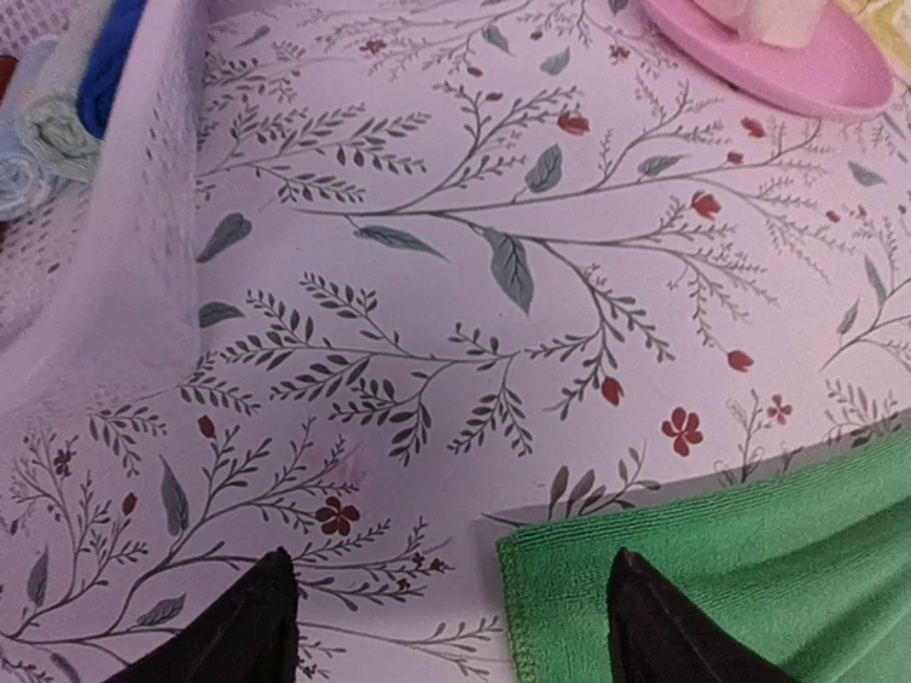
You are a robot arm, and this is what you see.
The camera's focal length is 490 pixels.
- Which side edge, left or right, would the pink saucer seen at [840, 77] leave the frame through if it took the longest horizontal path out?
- left
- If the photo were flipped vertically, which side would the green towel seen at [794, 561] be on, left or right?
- right
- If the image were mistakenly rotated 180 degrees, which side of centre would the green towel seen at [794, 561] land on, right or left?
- left
